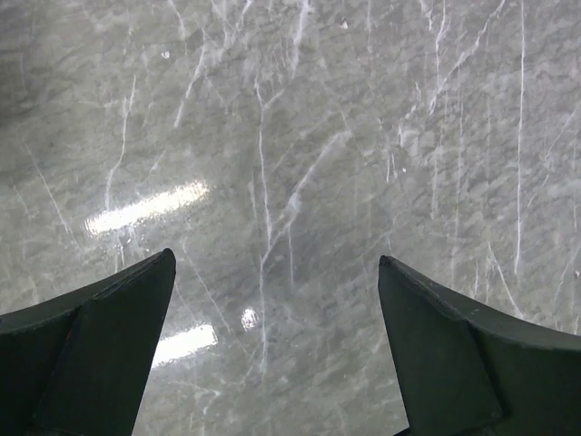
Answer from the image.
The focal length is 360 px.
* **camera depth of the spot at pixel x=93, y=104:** 31 centimetres
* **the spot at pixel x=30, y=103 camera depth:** 30 centimetres
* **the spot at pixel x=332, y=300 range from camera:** 35 centimetres
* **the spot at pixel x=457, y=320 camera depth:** 8 centimetres
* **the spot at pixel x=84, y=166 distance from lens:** 31 centimetres
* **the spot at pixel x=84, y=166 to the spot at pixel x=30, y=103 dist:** 7 centimetres
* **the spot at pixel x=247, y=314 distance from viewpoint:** 34 centimetres
